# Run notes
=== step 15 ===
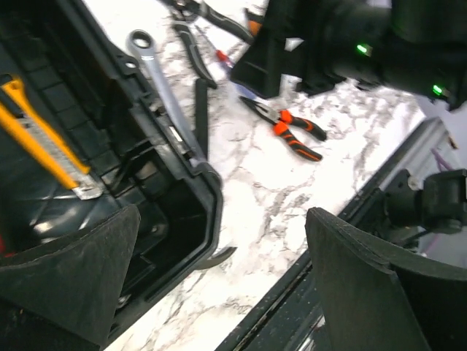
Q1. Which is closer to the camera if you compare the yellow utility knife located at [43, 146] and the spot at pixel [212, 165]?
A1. yellow utility knife located at [43, 146]

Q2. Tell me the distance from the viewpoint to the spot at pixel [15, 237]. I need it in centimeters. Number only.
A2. 26.4

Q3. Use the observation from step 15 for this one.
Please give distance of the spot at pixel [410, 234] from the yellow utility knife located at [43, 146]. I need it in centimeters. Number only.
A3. 57.8

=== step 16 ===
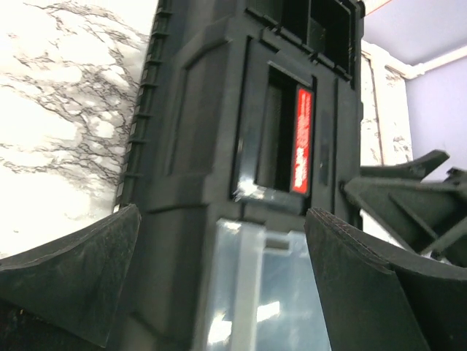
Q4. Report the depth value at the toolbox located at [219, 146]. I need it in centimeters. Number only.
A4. 18.3

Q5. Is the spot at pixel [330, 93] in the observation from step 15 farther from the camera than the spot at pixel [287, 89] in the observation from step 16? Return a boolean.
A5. True

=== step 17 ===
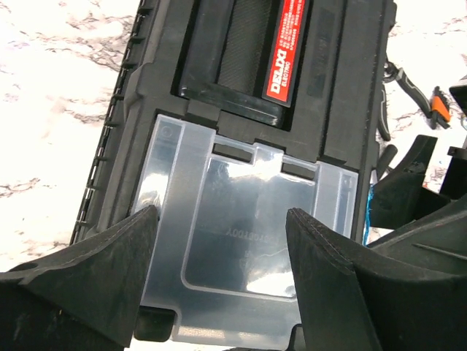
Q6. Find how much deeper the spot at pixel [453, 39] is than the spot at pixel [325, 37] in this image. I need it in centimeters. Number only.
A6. 33.8

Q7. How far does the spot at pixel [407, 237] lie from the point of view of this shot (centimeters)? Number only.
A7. 20.2

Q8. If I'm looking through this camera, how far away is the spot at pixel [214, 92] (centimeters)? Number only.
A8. 18.0

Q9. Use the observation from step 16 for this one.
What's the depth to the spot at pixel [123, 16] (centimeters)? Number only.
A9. 37.3

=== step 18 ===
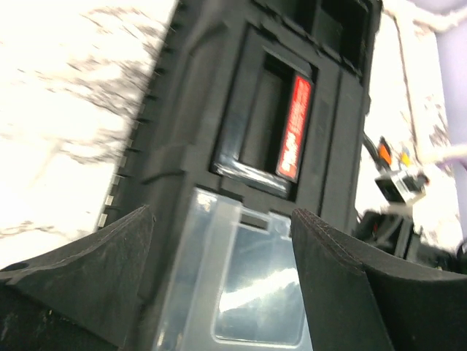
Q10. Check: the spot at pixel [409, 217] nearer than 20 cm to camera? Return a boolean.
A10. False

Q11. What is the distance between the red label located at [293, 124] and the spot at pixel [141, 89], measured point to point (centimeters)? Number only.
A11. 23.7

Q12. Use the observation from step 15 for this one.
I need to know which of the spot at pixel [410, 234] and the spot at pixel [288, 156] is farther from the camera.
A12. spot at pixel [410, 234]

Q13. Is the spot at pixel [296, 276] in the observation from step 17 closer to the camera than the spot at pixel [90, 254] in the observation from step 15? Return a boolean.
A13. False

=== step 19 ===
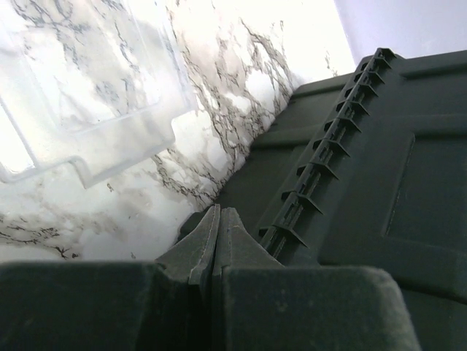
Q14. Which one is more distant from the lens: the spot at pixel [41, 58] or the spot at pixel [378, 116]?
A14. spot at pixel [378, 116]

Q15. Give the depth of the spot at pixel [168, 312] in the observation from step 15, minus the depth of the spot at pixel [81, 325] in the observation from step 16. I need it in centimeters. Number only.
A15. 22.7

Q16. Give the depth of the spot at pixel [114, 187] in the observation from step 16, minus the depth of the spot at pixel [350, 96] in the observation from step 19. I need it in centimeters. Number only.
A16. 11.0

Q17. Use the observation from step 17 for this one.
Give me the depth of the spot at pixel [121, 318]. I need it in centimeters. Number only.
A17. 10.3

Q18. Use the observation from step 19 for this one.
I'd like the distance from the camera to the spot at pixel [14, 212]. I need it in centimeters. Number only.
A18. 15.4

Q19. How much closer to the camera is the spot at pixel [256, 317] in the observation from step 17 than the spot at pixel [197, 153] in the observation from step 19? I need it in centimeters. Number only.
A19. 8.3

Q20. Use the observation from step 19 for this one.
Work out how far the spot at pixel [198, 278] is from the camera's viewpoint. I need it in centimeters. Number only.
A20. 6.3

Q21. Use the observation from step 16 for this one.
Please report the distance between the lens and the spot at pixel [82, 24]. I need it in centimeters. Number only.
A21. 34.2

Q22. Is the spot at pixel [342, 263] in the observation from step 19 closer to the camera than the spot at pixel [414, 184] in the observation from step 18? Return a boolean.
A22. True

